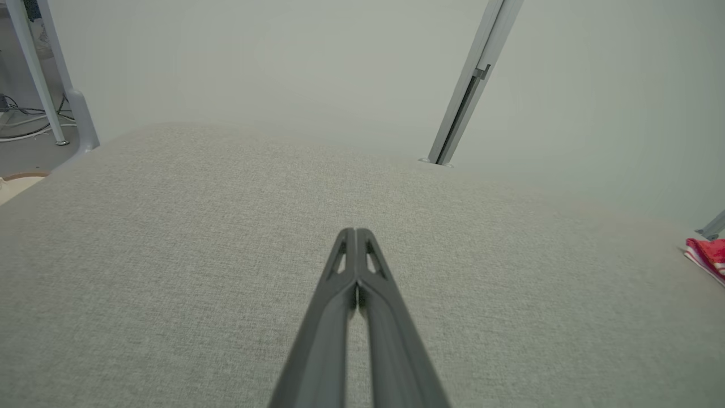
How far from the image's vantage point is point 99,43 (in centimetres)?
62.8

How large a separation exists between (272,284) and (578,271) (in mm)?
316

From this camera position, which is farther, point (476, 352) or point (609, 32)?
point (609, 32)

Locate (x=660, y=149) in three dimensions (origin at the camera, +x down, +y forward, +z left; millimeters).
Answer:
(-194, 770, -863)

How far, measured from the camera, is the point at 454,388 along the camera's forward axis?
0.582ft

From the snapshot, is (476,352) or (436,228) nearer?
(476,352)

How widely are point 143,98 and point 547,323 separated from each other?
97.0 cm

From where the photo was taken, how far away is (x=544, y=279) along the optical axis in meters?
0.275

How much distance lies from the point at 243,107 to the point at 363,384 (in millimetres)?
755

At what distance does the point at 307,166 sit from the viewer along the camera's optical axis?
0.363 meters

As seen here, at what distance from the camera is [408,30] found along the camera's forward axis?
623 millimetres

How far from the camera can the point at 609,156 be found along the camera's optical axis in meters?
0.788

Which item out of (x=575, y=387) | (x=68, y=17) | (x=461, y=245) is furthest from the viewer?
(x=68, y=17)

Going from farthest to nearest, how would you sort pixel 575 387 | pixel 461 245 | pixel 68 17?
1. pixel 68 17
2. pixel 461 245
3. pixel 575 387

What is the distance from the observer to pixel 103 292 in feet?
0.585

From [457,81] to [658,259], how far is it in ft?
1.772

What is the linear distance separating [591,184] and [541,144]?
24.1cm

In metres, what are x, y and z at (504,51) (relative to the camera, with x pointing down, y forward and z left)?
(-0.390, 0.642, -0.329)

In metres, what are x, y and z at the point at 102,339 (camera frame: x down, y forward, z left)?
(0.074, 0.157, 0.158)

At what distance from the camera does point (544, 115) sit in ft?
2.385

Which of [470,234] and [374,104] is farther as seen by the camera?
[374,104]

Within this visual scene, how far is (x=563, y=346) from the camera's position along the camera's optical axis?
22.1 centimetres

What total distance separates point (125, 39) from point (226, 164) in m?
0.621
